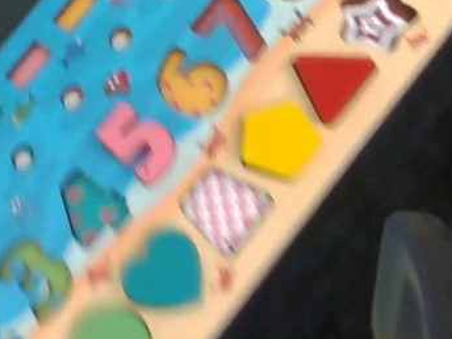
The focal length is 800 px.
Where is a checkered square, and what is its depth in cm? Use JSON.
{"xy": [226, 210], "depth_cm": 35.8}
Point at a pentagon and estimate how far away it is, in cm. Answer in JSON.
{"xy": [280, 139], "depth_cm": 35.9}
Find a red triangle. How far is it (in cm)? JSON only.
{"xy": [334, 83], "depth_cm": 36.4}
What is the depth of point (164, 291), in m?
0.352
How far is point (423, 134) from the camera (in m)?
0.351
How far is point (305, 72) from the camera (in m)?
0.369
